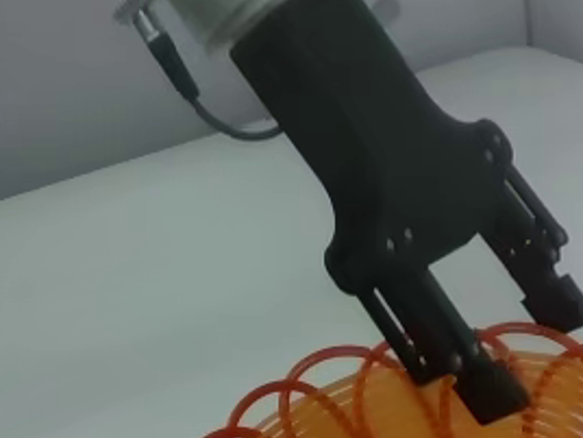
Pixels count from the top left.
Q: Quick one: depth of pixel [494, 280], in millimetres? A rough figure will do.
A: 609 mm
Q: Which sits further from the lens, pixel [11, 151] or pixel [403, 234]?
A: pixel [11, 151]
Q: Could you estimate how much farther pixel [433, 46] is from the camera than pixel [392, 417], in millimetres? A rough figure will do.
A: 471 mm
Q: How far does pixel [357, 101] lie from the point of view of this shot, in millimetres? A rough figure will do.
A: 372 mm
